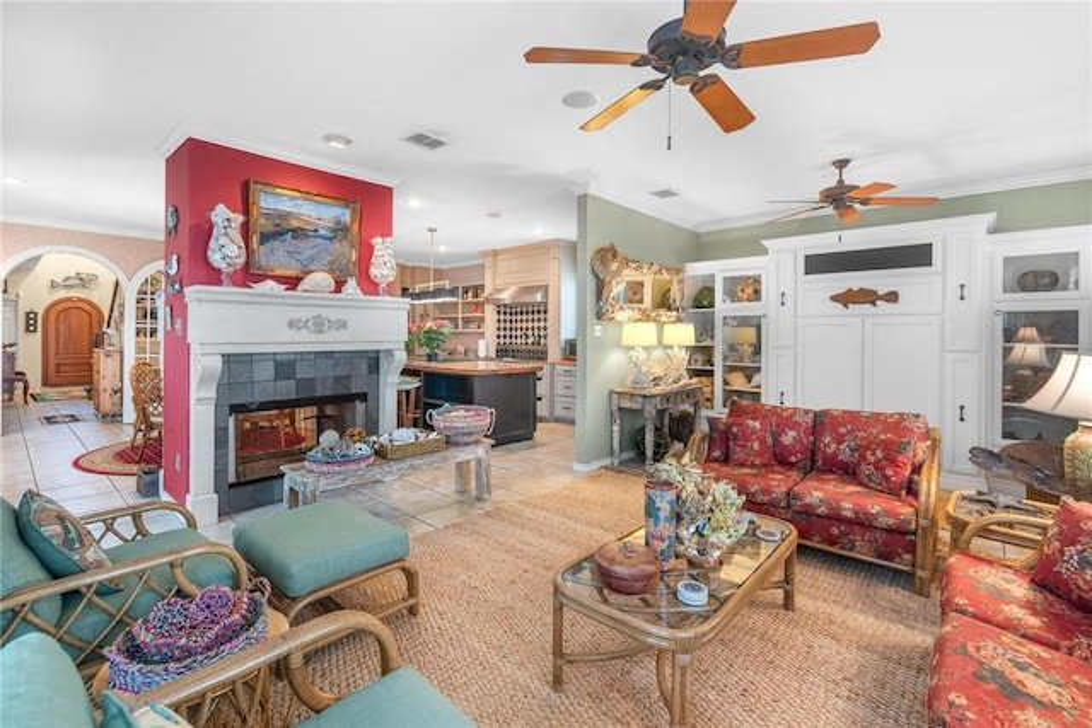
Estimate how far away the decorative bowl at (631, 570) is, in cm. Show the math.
Endpoints: (596, 566), (661, 566)
Actual span ≈ 23.2 cm
Apparent span = 661 - 596 = 65 px
Focal length ≈ 520 px
Distance from the camera = focal length × actual span / apparent span = 520 × 23.2 / 65 = 185.6 cm
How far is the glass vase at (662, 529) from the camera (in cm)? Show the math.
Endpoints: (662, 481), (662, 568)
Actual span ≈ 34.2 cm
Apparent span = 568 - 481 = 87 px
Distance from the camera = focal length × actual span / apparent span = 520 × 34.2 / 87 = 204.4 cm
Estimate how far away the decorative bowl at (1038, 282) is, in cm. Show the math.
Endpoints: (1015, 281), (1060, 280)
Actual span ≈ 36.0 cm
Apparent span = √((1060 - 1015)² + (281 - 280)²) = 45 px
Distance from the camera = focal length × actual span / apparent span = 520 × 36.0 / 45 = 416.0 cm
